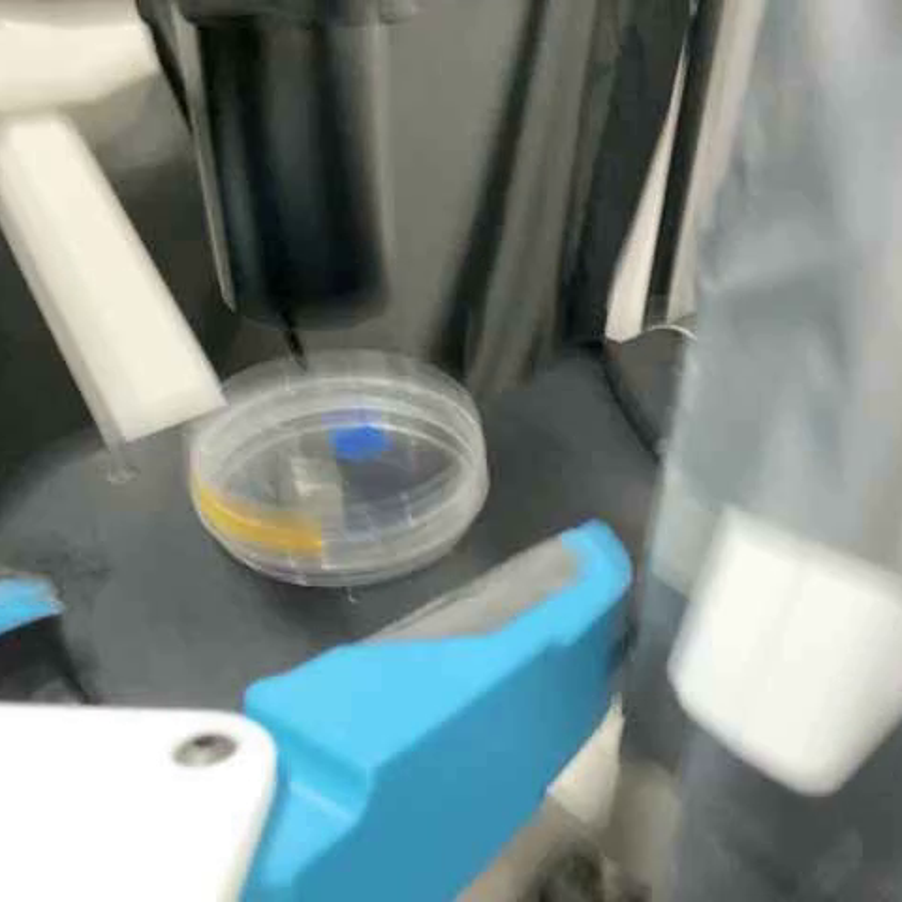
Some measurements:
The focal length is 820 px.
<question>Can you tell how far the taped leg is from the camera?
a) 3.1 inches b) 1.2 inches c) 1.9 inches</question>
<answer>a</answer>
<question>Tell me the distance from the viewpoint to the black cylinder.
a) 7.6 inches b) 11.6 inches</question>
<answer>a</answer>
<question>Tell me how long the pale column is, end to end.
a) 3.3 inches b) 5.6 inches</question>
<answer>b</answer>
